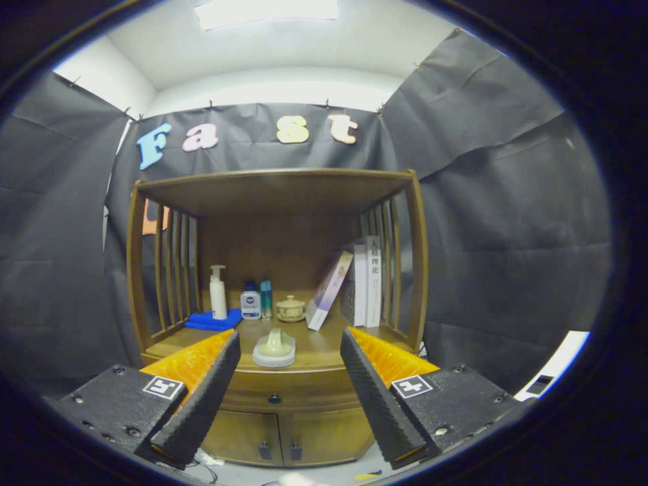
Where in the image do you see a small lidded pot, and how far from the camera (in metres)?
[290,308], 0.572 metres

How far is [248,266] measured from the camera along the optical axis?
2.097ft

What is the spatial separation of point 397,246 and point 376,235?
11.4 centimetres

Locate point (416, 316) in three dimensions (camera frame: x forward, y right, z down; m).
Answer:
(0.353, 0.175, 0.151)

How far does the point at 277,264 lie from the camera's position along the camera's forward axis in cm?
65.4

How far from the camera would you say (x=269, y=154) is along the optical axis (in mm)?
1064

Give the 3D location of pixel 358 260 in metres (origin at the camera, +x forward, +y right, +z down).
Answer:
(0.529, 0.086, 0.048)

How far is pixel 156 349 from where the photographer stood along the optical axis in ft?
0.928

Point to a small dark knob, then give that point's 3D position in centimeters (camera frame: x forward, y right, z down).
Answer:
[275, 398], at (29.5, -7.5, 33.5)

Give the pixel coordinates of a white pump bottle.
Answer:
(218, 291)

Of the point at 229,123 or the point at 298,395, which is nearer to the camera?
the point at 298,395

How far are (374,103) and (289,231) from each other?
4.746 ft

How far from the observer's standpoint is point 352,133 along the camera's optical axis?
3.919 feet

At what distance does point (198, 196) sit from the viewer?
394 millimetres

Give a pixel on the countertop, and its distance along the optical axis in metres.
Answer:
[317, 343], 0.424 metres

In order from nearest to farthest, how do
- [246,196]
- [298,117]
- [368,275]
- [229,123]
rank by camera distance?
[246,196] < [368,275] < [229,123] < [298,117]

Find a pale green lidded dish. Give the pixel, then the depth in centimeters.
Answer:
[275, 347], 31.8 centimeters

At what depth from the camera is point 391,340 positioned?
412mm

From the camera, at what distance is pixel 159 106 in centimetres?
91.8

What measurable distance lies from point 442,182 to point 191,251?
106.1cm

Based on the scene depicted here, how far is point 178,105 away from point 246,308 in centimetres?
161.5

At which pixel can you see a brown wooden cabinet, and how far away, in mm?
(275, 271), 652 mm

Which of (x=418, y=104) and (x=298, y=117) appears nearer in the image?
(x=418, y=104)
